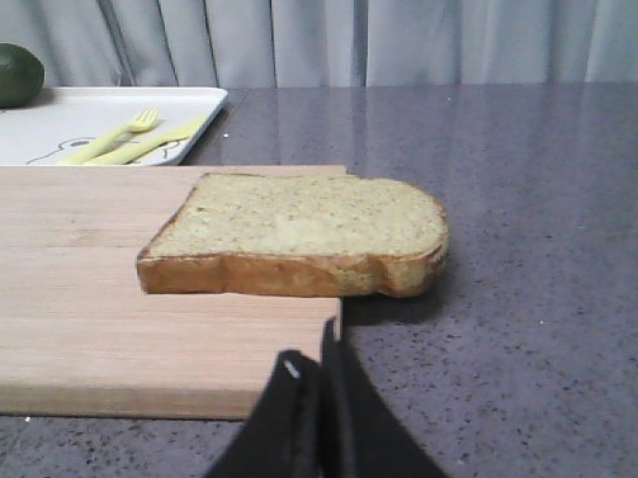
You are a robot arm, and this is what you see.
Say the depth of the pale wooden cutting board located at column 56, row 289. [centimetres]
Answer:
29.1
Point column 298, row 472 — depth? [centimetres]
Answer:
7.6
Of point column 62, row 69 and the bread located at column 301, row 235, which lies nearer to the camera?
Answer:
bread located at column 301, row 235
